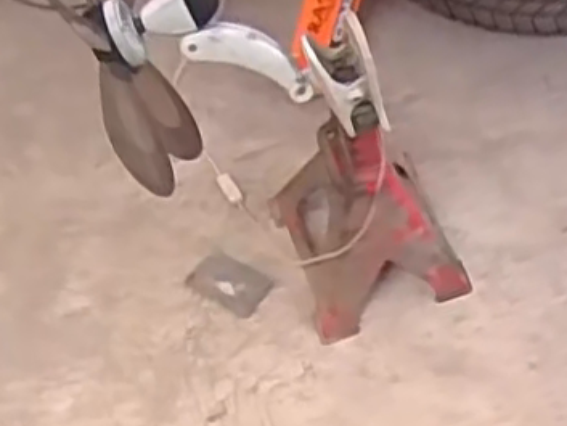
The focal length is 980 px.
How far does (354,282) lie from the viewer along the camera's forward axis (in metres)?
1.308

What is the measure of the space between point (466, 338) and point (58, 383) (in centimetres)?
56.8

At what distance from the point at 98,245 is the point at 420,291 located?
477 mm

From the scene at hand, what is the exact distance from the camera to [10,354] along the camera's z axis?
1377 millimetres

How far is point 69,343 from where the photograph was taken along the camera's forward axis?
4.528ft

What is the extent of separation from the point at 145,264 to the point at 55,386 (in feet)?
0.713

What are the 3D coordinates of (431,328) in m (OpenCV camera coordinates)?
(0.206, 0.161, 1.359)

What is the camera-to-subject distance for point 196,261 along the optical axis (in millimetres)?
1446

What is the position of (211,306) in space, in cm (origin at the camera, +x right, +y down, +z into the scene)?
(-10.5, 13.5, 141.8)

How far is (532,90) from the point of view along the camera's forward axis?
5.088ft

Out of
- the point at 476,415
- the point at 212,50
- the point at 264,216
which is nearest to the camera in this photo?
the point at 212,50

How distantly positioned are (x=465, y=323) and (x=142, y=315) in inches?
18.08

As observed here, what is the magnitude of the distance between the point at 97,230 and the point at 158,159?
19.77 inches

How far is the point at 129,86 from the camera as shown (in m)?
1.013

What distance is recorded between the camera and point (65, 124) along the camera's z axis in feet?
5.179

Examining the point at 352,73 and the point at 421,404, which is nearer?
the point at 352,73

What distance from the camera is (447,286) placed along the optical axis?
1.354m

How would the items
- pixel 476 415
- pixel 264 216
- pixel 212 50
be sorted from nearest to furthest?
pixel 212 50, pixel 476 415, pixel 264 216

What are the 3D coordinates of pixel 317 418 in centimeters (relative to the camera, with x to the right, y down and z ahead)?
(4.5, 27.5, 130.5)

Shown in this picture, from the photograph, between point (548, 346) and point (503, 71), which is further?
point (503, 71)

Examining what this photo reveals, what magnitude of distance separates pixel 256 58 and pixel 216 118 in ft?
1.853

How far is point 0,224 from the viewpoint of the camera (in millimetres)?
1506

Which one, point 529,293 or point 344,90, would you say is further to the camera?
point 529,293
